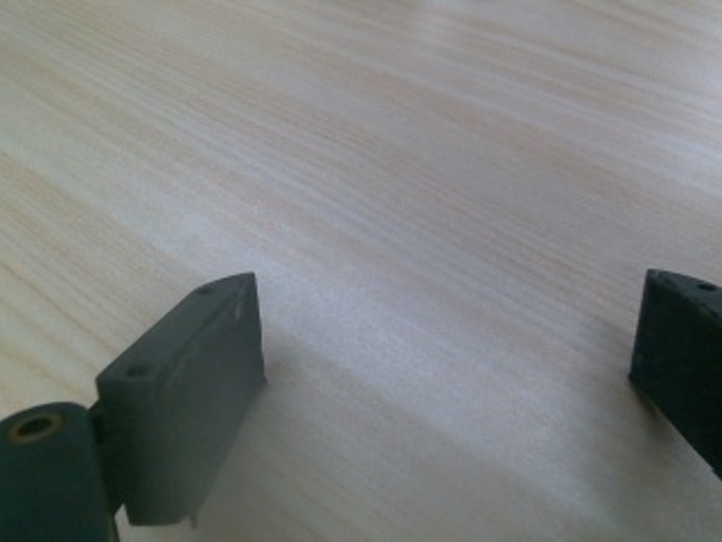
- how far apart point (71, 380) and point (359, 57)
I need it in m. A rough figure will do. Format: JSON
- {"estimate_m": 0.12}
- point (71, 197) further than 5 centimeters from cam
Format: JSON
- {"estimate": true}
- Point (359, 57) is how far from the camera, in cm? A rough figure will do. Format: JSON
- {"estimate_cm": 15}
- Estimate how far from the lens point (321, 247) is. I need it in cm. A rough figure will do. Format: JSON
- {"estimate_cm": 12}
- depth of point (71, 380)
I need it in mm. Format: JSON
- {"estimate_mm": 108}
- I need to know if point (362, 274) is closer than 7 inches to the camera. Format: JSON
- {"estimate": true}
